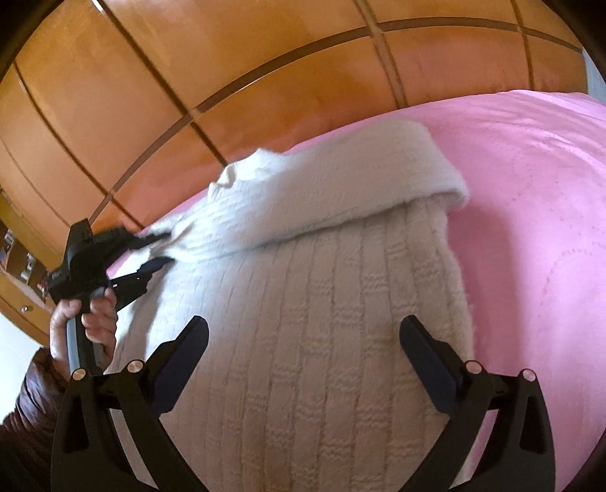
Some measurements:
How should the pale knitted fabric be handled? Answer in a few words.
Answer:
Grip gently, avoid snagging or stretching
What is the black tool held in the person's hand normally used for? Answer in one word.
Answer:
Gripping
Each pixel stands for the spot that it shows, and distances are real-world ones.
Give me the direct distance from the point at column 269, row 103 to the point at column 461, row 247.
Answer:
About 15.7 inches
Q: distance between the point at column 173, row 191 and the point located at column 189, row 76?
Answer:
About 11.7 inches
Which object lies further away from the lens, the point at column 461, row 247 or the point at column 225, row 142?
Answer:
The point at column 225, row 142
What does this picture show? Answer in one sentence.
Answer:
A partly folded, pale knitted item lies on a pink surface in front of an orange panelled backing, while a hand at the left holds a black gripping tool against it.
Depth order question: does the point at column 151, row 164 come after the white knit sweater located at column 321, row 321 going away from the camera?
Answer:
Yes
